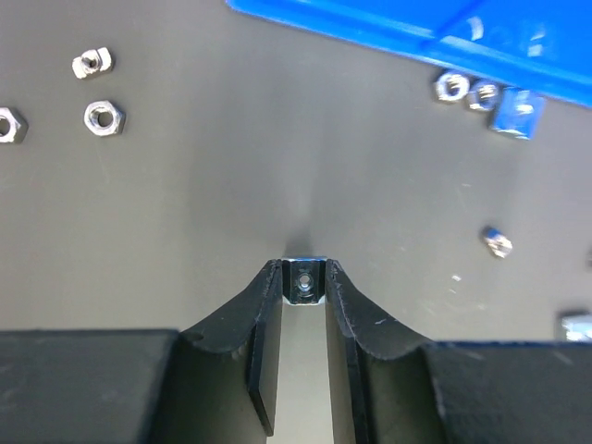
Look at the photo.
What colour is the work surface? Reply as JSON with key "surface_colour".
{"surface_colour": "grey"}
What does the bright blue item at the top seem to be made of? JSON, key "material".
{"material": "plastic"}
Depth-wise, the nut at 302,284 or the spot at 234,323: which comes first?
The spot at 234,323
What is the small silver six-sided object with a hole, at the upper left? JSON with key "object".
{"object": "hex nut"}
